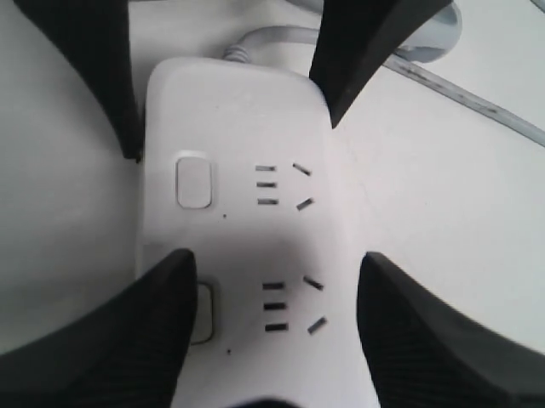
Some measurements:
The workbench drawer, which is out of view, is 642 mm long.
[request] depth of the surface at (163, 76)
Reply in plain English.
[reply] Approximately 15.2 centimeters.
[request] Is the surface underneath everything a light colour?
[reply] Yes, the surface is a light colour.
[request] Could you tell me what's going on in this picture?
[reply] Black gripper fingers are positioned around a white power strip with slotted outlets, which lies on a pale surface with a grey cable behind it.
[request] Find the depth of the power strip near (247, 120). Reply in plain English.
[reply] I'd say 15.7 centimeters.
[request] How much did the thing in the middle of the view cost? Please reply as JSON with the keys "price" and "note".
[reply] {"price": null, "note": "The price can't be told from the photo."}
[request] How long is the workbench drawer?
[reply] The workbench drawer is 642 mm long.
